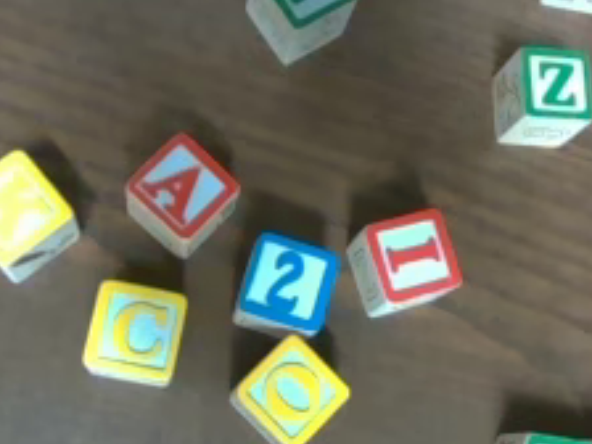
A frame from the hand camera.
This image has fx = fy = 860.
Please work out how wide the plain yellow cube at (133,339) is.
30 millimeters
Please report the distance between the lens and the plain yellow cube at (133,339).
287 millimeters
